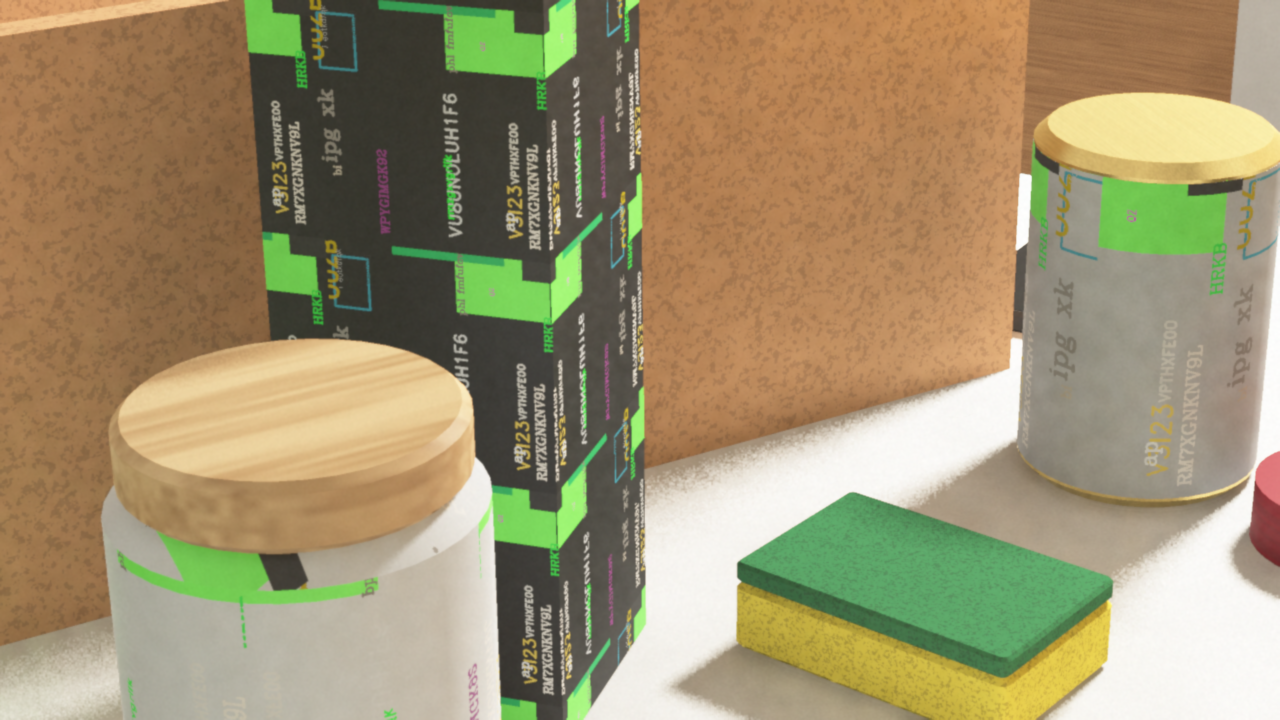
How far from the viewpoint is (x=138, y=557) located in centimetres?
47.1

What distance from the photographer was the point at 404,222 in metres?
0.587

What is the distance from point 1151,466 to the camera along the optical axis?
74.3 cm

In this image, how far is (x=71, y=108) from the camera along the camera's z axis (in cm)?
64.2

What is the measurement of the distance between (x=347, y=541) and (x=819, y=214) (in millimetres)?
349

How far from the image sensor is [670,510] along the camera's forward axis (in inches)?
29.72

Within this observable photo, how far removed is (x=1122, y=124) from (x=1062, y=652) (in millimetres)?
179

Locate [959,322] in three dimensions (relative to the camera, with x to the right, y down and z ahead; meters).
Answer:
(0.107, -0.013, 0.830)

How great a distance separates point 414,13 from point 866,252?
0.879ft

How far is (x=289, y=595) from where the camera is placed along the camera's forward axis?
46.0cm

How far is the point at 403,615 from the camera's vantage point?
47.1 centimetres

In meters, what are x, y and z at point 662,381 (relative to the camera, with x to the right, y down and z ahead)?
(0.007, 0.007, 0.773)

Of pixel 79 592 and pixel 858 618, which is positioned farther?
pixel 79 592

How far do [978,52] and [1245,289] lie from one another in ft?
0.404

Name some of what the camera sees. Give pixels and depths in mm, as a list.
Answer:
- can (1148, 297): 722 mm

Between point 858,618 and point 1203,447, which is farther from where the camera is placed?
point 1203,447

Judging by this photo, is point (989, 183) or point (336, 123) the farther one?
point (989, 183)

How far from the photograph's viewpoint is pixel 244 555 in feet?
1.518
